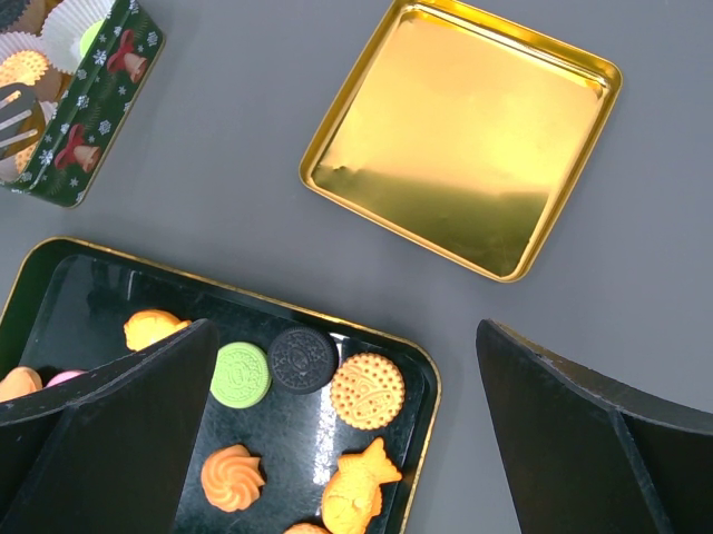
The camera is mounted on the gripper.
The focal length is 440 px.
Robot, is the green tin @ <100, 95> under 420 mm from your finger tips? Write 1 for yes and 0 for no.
1
